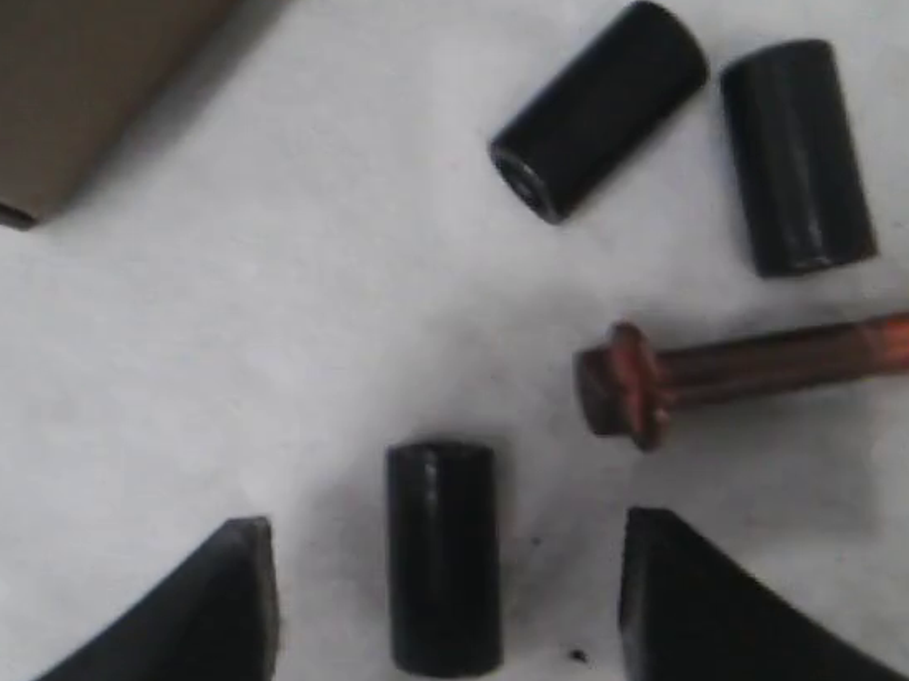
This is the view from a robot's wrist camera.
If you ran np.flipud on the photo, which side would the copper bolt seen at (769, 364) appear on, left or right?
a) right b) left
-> a
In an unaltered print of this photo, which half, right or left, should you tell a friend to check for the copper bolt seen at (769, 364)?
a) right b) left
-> a
